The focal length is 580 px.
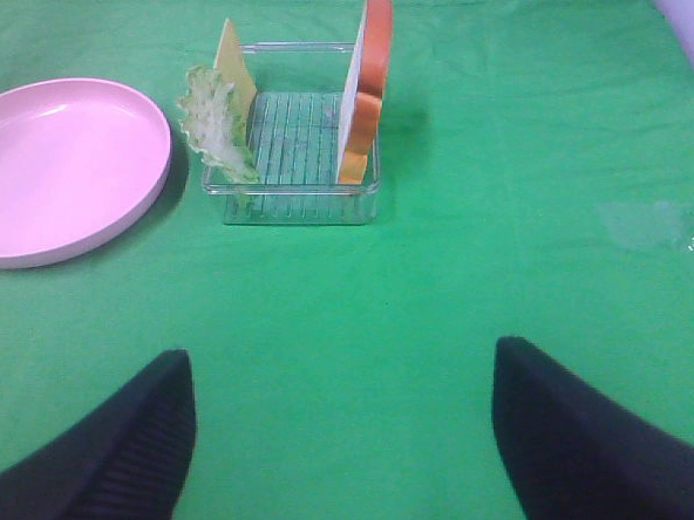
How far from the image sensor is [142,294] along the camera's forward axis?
421 millimetres

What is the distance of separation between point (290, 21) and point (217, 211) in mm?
293

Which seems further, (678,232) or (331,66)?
(331,66)

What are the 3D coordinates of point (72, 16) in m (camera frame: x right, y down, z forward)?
(-0.312, -0.276, 0.652)

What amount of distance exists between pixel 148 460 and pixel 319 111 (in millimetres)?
487

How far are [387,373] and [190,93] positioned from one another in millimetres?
244

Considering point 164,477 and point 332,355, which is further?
point 332,355

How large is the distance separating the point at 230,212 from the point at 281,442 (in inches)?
7.27

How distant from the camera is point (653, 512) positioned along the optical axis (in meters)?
0.07

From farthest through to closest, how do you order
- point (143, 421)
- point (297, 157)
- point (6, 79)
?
point (6, 79), point (297, 157), point (143, 421)

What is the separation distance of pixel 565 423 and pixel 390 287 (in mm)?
334

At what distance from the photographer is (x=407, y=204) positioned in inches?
18.71

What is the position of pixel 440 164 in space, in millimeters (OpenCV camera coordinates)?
(80, -83, 504)

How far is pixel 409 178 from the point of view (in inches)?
19.41

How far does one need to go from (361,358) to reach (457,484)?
0.309 ft

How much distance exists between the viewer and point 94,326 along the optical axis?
405 millimetres

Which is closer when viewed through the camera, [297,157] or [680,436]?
[680,436]

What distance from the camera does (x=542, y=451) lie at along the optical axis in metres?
0.10

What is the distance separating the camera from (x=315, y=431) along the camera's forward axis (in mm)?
361

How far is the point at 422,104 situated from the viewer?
0.56m

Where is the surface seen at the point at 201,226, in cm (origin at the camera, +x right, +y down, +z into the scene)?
(-11.6, -2.7, 46.1)

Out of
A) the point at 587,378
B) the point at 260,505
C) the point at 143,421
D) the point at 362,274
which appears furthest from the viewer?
the point at 362,274

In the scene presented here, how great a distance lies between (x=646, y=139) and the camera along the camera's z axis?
0.52 metres
